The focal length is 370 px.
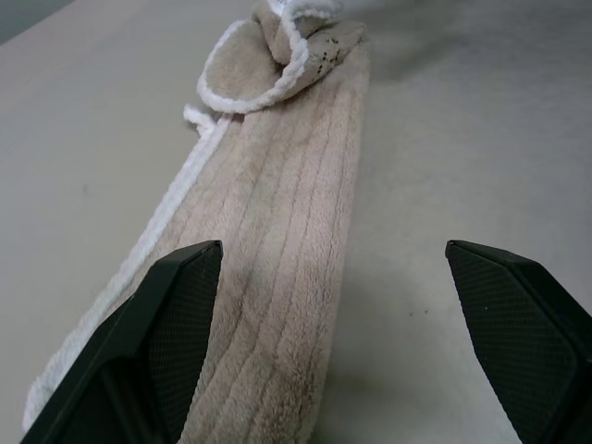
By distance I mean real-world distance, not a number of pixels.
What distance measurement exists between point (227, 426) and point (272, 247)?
0.253 ft

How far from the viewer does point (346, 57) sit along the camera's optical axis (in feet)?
0.834

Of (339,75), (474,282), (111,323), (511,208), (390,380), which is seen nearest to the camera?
(111,323)

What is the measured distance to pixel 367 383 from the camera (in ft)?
0.429

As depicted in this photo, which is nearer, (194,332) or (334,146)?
(194,332)

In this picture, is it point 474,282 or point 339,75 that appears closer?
point 474,282

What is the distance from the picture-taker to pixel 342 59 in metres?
0.252

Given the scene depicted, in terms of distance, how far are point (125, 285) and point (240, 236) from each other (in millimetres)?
60

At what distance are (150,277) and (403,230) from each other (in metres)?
0.128

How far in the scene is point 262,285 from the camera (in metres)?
0.158

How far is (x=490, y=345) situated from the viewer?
0.083 meters

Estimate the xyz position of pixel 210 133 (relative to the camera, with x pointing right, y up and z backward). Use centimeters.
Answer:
(-5.6, 5.9, -24.1)

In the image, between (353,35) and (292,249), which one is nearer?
(292,249)

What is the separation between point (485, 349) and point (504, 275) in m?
0.021

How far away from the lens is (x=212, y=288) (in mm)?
98

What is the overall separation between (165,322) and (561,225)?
17.0 centimetres

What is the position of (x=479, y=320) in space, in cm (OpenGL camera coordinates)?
(4.5, -2.4, -8.8)

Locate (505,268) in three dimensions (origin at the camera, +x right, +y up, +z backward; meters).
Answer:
(0.044, -0.010, -0.076)

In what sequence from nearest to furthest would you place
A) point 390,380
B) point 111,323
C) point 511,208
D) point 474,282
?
1. point 111,323
2. point 474,282
3. point 390,380
4. point 511,208

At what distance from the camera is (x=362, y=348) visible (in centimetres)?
13.9

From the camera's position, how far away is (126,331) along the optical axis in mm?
61

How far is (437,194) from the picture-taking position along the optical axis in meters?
0.184

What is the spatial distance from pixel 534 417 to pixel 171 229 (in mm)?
169
